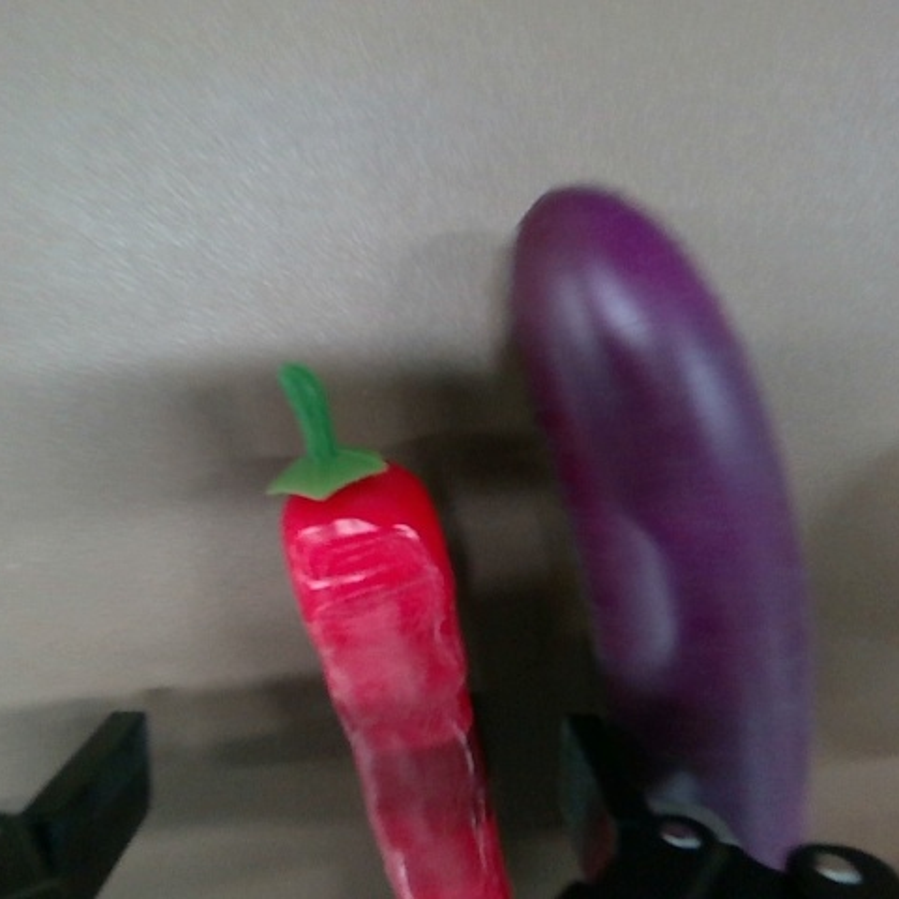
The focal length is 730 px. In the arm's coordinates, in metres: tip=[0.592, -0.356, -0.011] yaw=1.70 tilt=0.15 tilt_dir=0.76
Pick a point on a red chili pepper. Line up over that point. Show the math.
Red chili pepper: pixel (388, 695)
Going straight down, the gripper lands at: (357, 732)
Offset right in the picture ≈ 0.007 m
Offset up in the picture ≈ 0.020 m
Picture right, in the arm's axes = (cos(yaw), sin(yaw)) = (cos(1.70), sin(1.70)) = (-0.129, 0.992)
Picture up, in the arm's axes = (-sin(yaw), cos(yaw)) = (-0.992, -0.129)
Move = offset right × picture right + offset up × picture up = 0.007 × (-0.129, 0.992) + 0.020 × (-0.992, -0.129) = (-0.021, 0.004) m
Target = tip + move = (0.592, -0.356) + (-0.021, 0.004) = (0.571, -0.352) m
Length of the move = √((-0.021)² + 0.004²) = 0.021 m
Lined up before the move (within 0.02 m)? 0.021 ≥ 0.02, so no
